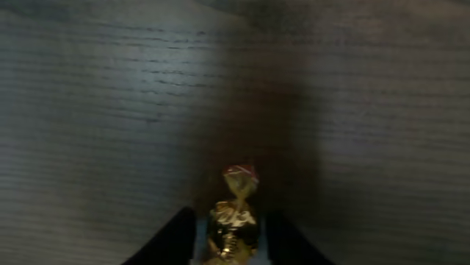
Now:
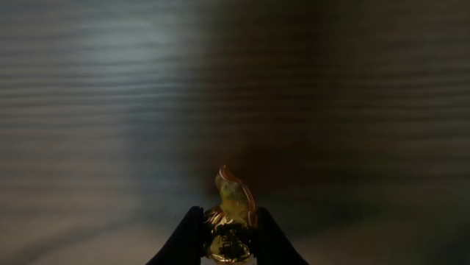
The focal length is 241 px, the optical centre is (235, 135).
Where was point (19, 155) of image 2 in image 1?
out of view
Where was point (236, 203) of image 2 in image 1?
moved
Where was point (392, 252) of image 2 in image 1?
out of view
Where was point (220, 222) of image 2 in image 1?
moved
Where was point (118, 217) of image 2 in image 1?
out of view
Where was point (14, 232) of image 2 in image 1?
out of view
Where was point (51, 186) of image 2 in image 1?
out of view
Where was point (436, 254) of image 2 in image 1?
out of view
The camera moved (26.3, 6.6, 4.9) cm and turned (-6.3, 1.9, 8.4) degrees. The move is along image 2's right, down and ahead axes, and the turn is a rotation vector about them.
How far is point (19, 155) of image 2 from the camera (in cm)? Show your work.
Same point in image 1: out of view, so can't triangulate
Depth by eye ~ 9.8 cm
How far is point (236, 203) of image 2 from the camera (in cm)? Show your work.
Same point in image 1: it moved, so can't triangulate
Depth by eye ~ 8.0 cm
